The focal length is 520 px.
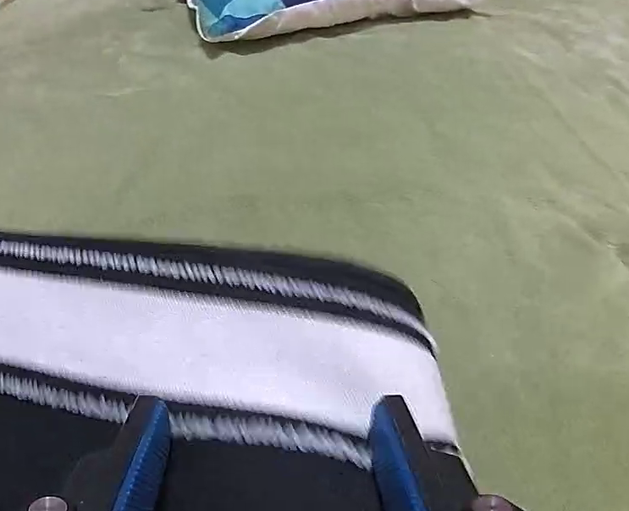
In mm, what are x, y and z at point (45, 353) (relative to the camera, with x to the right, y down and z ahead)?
(-75, 27, 130)

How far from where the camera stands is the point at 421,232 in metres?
0.265

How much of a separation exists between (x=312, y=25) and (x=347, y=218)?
316 mm

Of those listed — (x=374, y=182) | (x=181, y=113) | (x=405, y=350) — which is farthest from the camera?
(x=181, y=113)

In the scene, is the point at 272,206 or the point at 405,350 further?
the point at 272,206

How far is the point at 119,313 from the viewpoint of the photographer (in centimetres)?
14.0

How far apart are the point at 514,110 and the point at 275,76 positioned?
0.654 feet

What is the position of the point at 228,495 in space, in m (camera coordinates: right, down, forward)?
(-0.018, 0.052, 0.105)

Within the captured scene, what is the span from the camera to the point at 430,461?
3.66 inches

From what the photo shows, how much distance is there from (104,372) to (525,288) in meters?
0.189

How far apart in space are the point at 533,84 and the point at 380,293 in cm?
37.4

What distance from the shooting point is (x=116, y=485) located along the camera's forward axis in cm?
8.0

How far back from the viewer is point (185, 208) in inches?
11.02

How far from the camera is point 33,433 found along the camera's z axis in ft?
0.379

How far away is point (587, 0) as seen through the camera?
0.716m

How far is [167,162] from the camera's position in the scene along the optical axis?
0.320m

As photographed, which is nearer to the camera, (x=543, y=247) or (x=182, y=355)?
(x=182, y=355)

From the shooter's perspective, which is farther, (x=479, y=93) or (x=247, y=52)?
(x=247, y=52)

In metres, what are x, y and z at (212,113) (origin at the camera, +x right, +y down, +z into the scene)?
(-0.075, -0.106, 0.373)

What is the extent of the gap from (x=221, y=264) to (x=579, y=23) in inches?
27.54

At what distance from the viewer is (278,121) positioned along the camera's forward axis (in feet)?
1.181

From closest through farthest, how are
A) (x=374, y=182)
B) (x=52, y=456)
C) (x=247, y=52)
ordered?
(x=52, y=456), (x=374, y=182), (x=247, y=52)

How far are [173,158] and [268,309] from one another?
21.2 centimetres
